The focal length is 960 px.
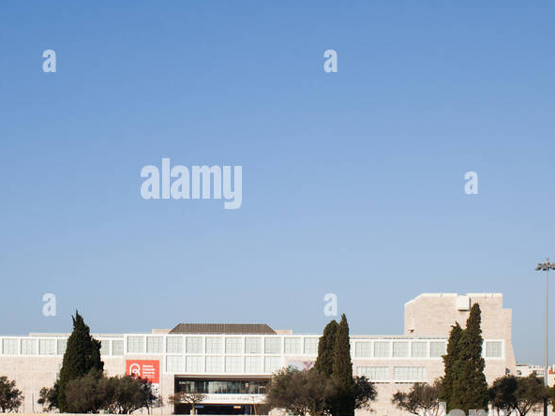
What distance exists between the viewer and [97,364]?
69801 mm

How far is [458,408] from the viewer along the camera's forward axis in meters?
69.1

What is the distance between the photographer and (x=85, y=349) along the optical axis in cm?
6926

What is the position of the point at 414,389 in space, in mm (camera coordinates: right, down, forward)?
(11313, 15100, 80922)

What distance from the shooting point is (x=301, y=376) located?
69131 mm

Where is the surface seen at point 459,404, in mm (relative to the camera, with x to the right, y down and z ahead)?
(12763, 13879, 68964)

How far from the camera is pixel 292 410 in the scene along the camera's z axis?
68086mm

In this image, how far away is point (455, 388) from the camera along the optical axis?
70.5 metres

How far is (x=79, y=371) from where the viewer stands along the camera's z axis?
6844cm

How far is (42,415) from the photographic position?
101 feet

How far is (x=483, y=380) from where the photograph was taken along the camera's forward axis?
68.6 metres
